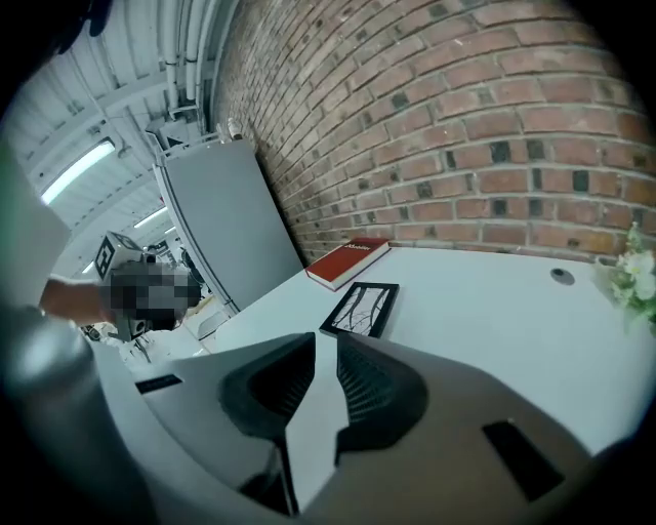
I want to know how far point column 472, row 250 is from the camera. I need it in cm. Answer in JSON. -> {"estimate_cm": 31.5}
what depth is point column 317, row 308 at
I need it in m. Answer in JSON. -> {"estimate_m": 0.370}
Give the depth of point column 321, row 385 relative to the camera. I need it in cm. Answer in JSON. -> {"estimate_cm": 19.7}
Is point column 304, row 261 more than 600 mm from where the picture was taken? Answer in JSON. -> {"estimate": true}
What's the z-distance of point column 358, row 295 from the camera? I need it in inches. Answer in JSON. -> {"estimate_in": 13.3}
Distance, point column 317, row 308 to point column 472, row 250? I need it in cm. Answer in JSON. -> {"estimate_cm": 42.7}
